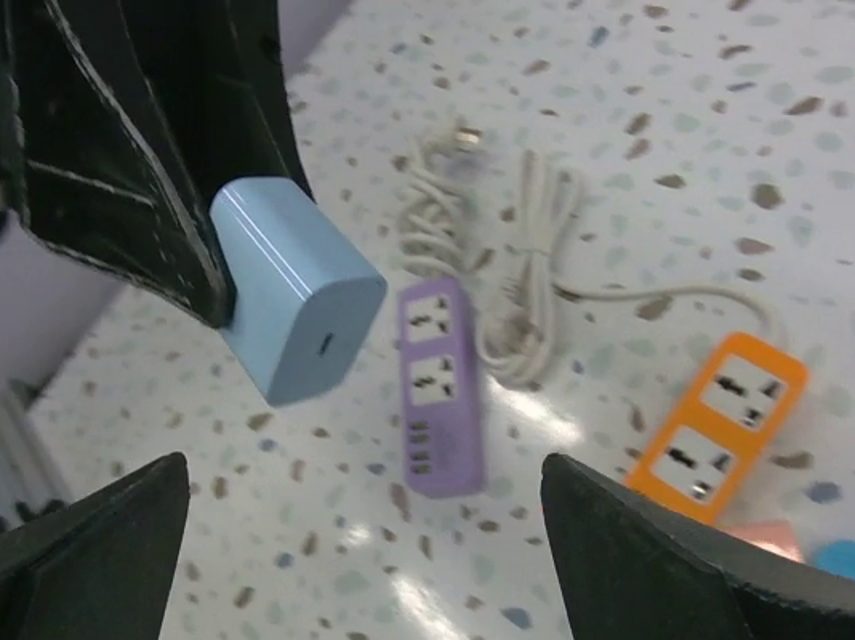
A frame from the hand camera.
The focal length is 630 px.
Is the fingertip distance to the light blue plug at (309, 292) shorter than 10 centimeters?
Yes
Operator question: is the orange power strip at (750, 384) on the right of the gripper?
Yes
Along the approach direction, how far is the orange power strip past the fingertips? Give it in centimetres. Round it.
15
